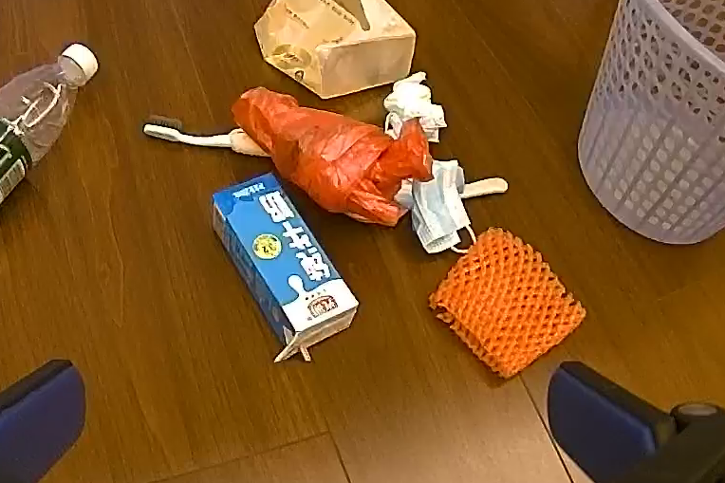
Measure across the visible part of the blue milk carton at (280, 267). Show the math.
Actual size ≈ 5.9 cm
Endpoints: (246, 284), (323, 247)
Size in the image = √((323 − 246)² + (284 − 247)²) = 85 px
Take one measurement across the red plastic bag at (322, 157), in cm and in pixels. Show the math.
Actual size ≈ 13.2 cm
Endpoints: (251, 141), (422, 180)
Size in the image = √((422 − 251)² + (180 − 141)²) = 175 px
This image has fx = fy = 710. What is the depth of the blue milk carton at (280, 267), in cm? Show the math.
Depth = focal length × actual size / size in the image = 710 × 5.9 / 85 = 49.3 cm
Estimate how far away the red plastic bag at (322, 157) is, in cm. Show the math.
Depth = focal length × actual size / size in the image = 710 × 13.2 / 175 = 53.6 cm
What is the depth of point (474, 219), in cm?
56.8
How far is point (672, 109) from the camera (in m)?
0.456
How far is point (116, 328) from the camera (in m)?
0.480
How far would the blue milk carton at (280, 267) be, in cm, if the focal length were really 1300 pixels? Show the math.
Depth = focal length × actual size / size in the image = 1300 × 5.9 / 85 = 90.2 cm
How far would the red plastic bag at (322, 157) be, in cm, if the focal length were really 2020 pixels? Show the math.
Depth = focal length × actual size / size in the image = 2020 × 13.2 / 175 = 152.4 cm
